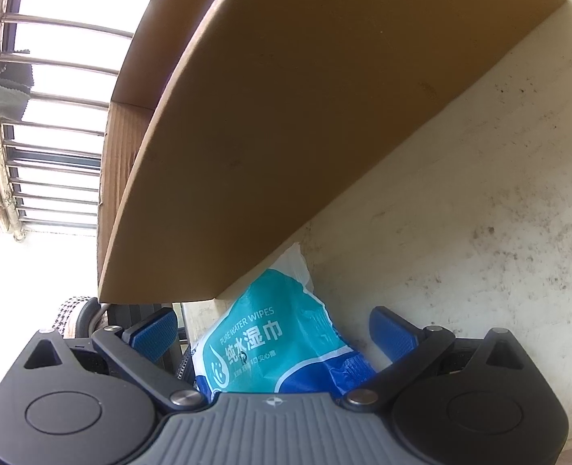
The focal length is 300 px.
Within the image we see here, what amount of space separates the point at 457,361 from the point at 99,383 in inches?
3.86

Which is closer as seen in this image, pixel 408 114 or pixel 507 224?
pixel 507 224

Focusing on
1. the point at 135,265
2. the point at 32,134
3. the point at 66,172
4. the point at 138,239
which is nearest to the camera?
the point at 138,239

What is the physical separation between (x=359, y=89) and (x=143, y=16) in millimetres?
290

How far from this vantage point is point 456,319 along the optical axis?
11.5 centimetres

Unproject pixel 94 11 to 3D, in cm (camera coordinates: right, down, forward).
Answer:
(-39.3, -46.9, 40.6)

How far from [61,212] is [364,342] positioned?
4.612 ft

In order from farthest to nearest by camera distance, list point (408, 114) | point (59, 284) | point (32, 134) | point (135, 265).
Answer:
1. point (59, 284)
2. point (32, 134)
3. point (135, 265)
4. point (408, 114)

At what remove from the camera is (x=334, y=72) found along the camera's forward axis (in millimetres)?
93

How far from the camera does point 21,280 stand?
1038 millimetres

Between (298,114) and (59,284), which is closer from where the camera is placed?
(298,114)

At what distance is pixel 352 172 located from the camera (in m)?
0.15

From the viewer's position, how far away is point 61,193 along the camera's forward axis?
3.101ft

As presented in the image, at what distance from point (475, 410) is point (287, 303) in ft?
0.35

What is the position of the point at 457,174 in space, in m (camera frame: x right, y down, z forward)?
(0.078, -0.027, 0.119)

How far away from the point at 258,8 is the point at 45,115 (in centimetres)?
89.1

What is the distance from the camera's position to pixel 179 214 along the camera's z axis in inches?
5.58

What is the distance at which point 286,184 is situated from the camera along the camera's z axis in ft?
0.48

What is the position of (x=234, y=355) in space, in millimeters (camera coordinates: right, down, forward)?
(-28, 67, 154)

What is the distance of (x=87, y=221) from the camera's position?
1201 mm

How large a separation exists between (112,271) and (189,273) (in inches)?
2.24

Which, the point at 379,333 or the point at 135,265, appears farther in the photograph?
the point at 135,265

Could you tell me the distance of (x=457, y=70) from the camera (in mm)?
101
